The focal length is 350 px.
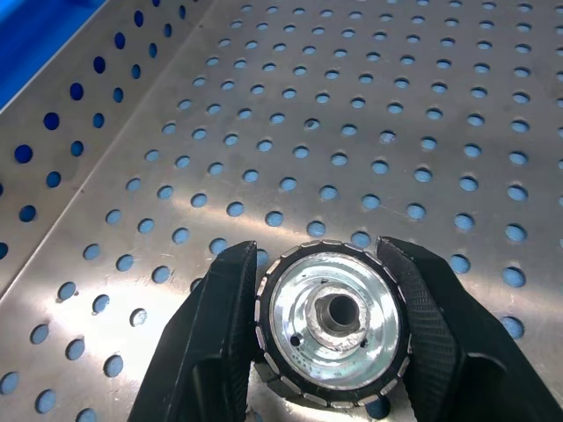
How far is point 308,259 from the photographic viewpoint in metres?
0.088

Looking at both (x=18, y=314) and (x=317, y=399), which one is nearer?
(x=317, y=399)

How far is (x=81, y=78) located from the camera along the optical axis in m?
0.139

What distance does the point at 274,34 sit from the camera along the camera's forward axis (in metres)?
0.195

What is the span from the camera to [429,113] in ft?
0.513

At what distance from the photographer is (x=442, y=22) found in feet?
0.615

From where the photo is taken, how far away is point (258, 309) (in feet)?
0.272

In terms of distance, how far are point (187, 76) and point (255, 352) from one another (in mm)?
150

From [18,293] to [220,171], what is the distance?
9.0 cm

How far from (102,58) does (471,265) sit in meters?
0.167

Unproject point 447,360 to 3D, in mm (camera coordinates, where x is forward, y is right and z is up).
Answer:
(62, 31, -27)

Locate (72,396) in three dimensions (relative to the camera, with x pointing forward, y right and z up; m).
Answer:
(0.110, -0.065, -0.060)

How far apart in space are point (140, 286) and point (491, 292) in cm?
12.3

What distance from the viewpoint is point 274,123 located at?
0.531 feet

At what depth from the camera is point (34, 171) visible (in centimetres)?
12.8

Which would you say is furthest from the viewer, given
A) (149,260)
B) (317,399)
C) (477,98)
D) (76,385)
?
(477,98)

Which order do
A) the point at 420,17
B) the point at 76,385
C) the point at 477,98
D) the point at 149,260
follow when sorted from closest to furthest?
the point at 76,385 < the point at 149,260 < the point at 477,98 < the point at 420,17

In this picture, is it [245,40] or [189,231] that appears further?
[245,40]

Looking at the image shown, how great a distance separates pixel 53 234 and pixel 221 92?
0.100 metres

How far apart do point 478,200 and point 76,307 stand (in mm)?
156

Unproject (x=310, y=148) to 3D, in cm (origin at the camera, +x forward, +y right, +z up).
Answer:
(15.2, 1.5, 2.7)

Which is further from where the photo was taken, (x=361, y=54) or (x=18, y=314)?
(x=361, y=54)

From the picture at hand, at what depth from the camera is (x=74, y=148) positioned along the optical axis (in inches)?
5.63
